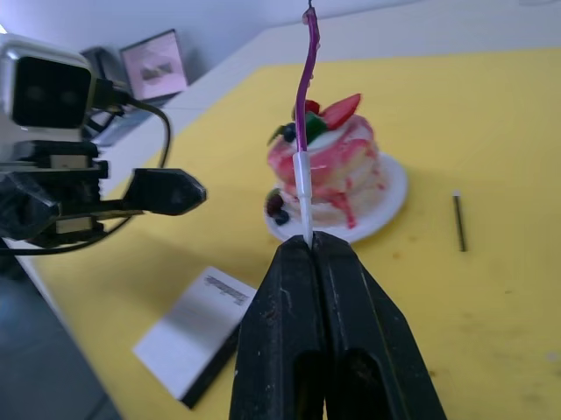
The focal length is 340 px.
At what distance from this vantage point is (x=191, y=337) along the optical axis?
9.20 inches

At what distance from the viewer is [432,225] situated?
24.9 cm

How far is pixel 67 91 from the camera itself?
198 mm

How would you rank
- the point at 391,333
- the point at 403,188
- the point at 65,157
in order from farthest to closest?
the point at 403,188 > the point at 65,157 > the point at 391,333

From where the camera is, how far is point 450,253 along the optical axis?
226 millimetres

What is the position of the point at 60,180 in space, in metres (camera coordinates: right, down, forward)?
(-0.127, -0.019, 0.196)

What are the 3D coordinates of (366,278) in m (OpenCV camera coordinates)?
(0.018, 0.014, 0.073)

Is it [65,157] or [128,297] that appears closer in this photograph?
[65,157]

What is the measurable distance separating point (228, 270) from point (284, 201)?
0.074 metres

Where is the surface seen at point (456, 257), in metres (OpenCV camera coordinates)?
(0.115, 0.030, 0.223)

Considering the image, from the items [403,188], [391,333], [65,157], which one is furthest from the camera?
[403,188]

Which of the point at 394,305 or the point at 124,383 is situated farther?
the point at 124,383

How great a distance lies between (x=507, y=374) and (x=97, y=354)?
0.274 metres

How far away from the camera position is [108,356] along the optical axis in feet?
0.860

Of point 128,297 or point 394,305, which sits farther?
point 128,297

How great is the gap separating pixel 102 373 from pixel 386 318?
0.855 feet

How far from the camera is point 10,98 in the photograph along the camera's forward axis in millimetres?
181

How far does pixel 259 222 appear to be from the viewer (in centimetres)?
31.5

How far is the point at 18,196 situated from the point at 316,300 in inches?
7.62

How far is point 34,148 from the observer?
0.614 ft

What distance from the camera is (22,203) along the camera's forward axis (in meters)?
0.181

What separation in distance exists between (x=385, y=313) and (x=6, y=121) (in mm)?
221

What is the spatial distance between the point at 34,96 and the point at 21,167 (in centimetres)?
4.1
